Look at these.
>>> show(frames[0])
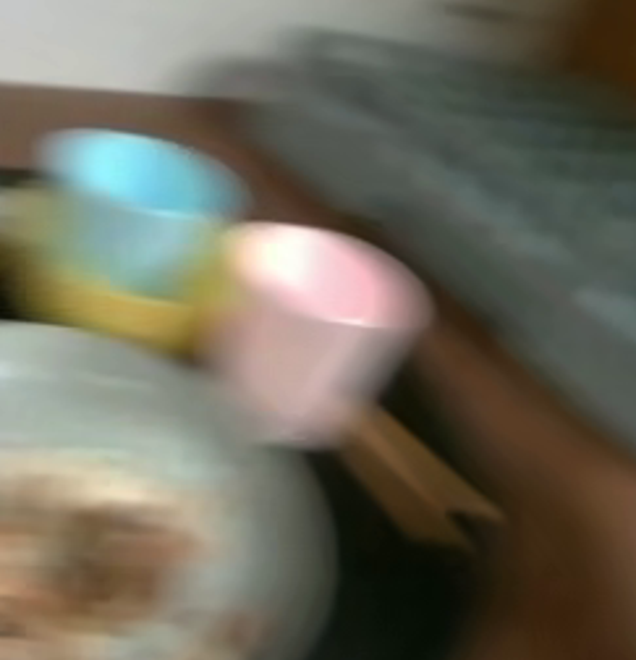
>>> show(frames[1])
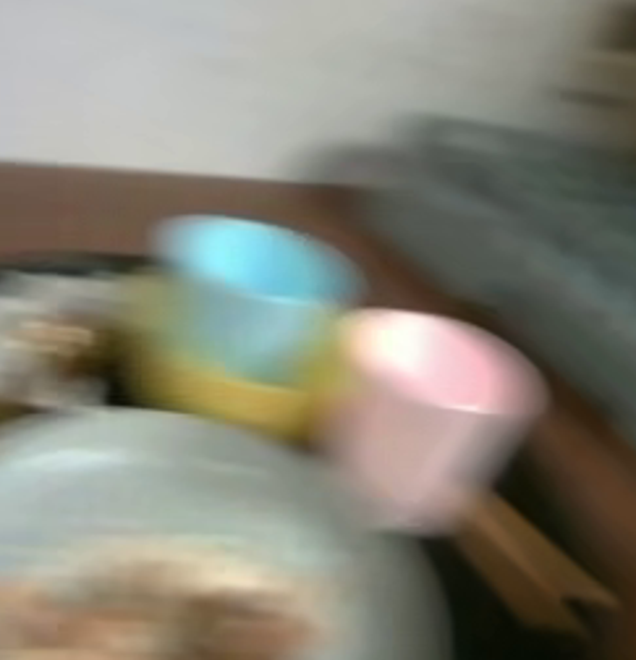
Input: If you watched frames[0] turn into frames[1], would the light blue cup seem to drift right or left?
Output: right
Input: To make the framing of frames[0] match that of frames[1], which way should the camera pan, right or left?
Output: left
